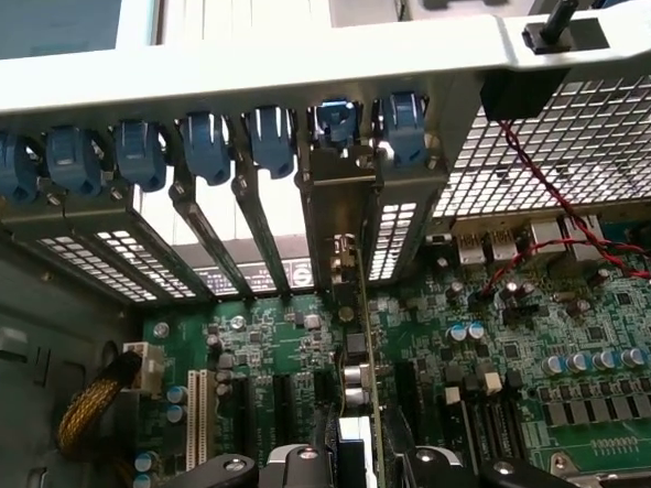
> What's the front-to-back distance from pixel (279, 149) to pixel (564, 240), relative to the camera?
5.4 cm.
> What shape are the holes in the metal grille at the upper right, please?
Roughly square
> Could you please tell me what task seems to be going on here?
Handling a computer expansion card
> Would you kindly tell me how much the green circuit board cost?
I'm sorry, but the photo can't show what the circuit board cost.
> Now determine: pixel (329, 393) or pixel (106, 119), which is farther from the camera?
Pixel (329, 393).
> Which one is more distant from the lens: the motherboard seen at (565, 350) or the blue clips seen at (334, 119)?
The motherboard.
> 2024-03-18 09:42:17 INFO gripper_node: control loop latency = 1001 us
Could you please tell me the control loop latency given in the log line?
The log line gives a control loop latency of 1001 us.
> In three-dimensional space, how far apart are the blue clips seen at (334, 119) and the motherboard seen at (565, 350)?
17.6 cm.
